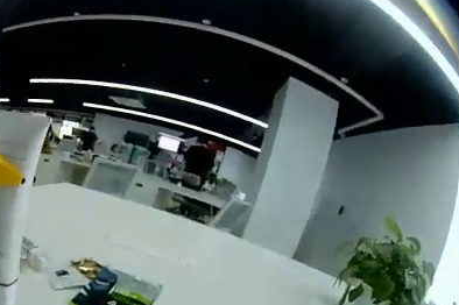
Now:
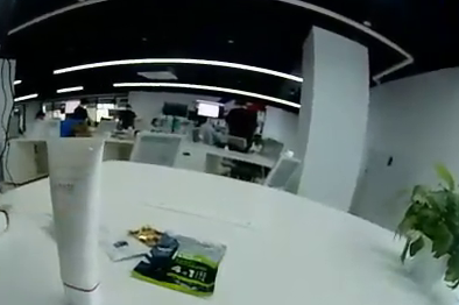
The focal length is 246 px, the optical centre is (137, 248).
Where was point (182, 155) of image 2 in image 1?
[134, 186]
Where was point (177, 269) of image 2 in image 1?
[113, 304]
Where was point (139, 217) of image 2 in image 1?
[82, 247]
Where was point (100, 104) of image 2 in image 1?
[66, 121]
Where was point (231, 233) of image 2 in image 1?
[169, 272]
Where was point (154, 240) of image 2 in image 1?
[93, 272]
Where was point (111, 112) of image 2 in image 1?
[74, 131]
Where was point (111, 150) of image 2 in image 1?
[66, 171]
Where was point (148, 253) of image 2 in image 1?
[87, 285]
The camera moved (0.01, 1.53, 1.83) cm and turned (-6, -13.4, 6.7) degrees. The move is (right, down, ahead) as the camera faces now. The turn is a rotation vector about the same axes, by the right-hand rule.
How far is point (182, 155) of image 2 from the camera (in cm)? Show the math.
Match in image 1: (134, 186)
Lens distortion: too large to triangulate
Depth ≈ 233.1 cm
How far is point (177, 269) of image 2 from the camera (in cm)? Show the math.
Match in image 1: (113, 304)
Lens distortion: small
Corrected for the turn = (113, 304) rotated by (6, 13.4, -6.7) degrees = (176, 277)
Parallax in y = 277 - 269 = 8 px, too small to triangulate
Depth ≈ 35.8 cm
